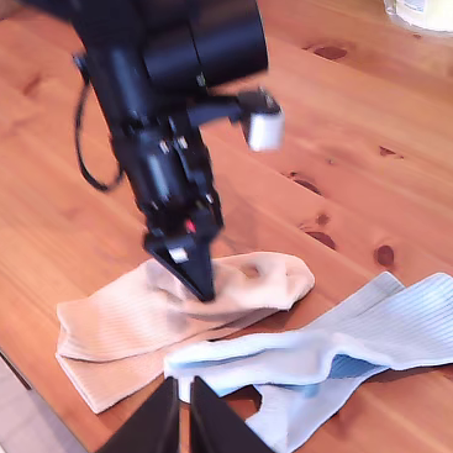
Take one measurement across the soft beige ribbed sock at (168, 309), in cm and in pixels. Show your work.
True size ≈ 20.2 cm
Opposite edges: (63, 367), (270, 253)
Size in pixels = √((270 - 63)² + (367 - 253)²) = 236 px
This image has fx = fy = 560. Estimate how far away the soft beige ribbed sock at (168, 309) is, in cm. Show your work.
Distance = focal length · true size / size in pixels = 560 · 20.2 / 236 = 47.9 cm
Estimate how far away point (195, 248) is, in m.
0.405
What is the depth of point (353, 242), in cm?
50.3
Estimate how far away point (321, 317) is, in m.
0.457
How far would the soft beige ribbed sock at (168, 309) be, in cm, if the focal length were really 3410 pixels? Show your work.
Distance = focal length · true size / size in pixels = 3410 · 20.2 / 236 = 291.9 cm
